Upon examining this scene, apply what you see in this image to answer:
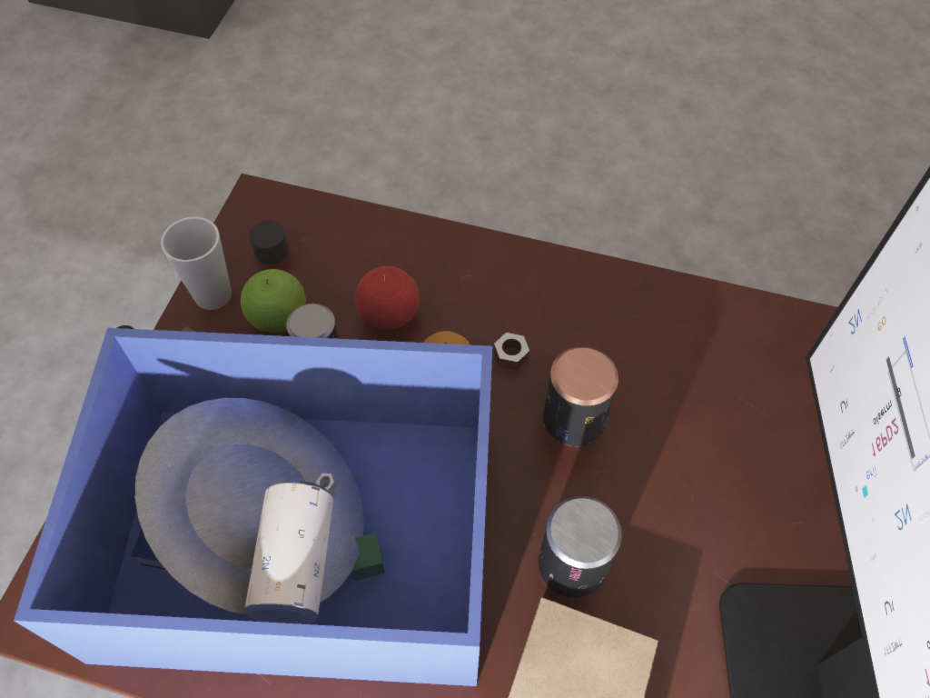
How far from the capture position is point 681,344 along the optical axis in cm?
109.9

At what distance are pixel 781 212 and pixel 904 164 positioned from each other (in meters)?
0.36

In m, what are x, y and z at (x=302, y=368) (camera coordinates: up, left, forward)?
(-0.021, 0.174, 0.935)

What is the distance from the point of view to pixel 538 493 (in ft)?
3.26

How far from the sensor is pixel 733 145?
216.3 cm

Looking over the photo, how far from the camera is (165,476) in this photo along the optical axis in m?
0.85

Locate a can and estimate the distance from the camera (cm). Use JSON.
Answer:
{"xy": [578, 546], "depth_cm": 84.7}

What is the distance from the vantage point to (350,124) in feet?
7.21

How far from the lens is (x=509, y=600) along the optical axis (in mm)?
929

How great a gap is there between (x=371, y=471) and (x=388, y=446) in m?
0.04

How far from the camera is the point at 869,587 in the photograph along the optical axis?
75.4 centimetres

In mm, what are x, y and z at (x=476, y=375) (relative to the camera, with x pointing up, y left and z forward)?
(-29, -12, 929)

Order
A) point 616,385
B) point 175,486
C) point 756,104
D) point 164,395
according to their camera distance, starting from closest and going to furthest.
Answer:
point 175,486, point 616,385, point 164,395, point 756,104

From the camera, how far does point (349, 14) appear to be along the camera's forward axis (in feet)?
7.94

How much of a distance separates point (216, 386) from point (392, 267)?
257 millimetres

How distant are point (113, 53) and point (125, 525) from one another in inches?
70.39

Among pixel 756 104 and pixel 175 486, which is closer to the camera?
pixel 175 486

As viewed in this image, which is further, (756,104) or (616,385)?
(756,104)
